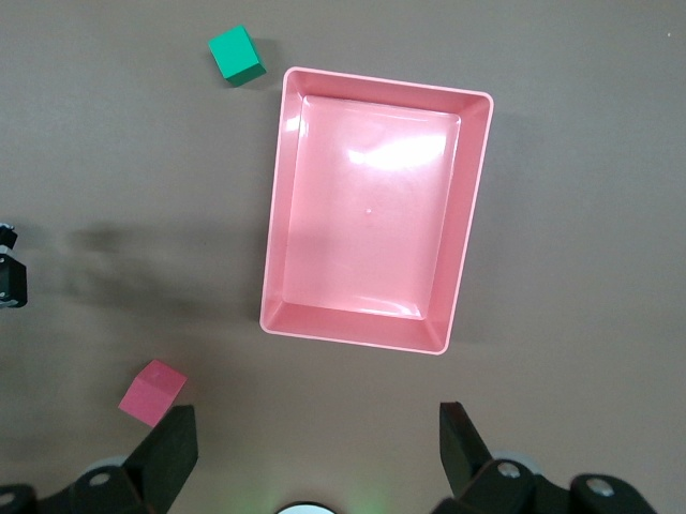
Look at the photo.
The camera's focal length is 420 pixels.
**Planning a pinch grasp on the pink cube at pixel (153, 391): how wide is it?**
It measures about 6.2 centimetres.

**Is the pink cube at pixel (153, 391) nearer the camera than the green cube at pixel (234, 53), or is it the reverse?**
The green cube, I think.

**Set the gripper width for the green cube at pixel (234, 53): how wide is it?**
I'd say 5.1 centimetres.

